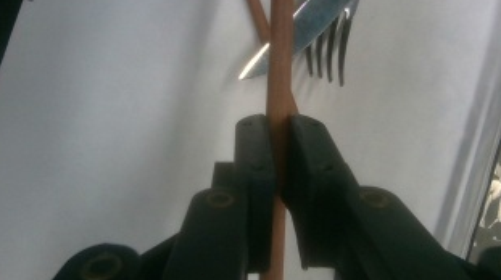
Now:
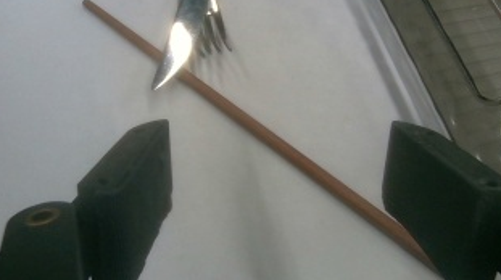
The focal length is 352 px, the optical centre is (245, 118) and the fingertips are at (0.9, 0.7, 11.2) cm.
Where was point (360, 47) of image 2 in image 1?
[455, 135]
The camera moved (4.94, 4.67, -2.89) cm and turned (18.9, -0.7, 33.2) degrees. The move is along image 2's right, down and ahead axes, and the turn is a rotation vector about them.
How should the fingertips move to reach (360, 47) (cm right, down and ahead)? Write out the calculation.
In image 1: (455, 135)
Lens distortion: small
Corrected for the turn = (455, 135) rotated by (-18.9, 0.7, -33.2) degrees = (471, 125)
Shift in x = 471 - 360 = 111 px
Pixels from centre = 471 - 245 = 226 px
Depth = (focal length × move right - pixels from centre × move ahead) / shift = (352 × 4.94 - 226 × (-2.89)) / 111 = (1738.88 - (-653.14)) / 111 = 2392.02 / 111 = 21.5 cm
Right of the camera = (x - centre x) × depth / focal length = (360 - 245) × 21.5 / 352 = 7.0 cm
Down from the camera = (y - centre y) × depth / focal length = (47 - 118) × 21.5 / 352 = -4.3 cm
From the fingertips = (right, down, depth) - fingertips = (7.0, -4.3, 21.5) - (0.9, 0.7, 11.2) = (6.1, -5.0, 10.3) cm
If I closed now, would that point be between the fingertips? no
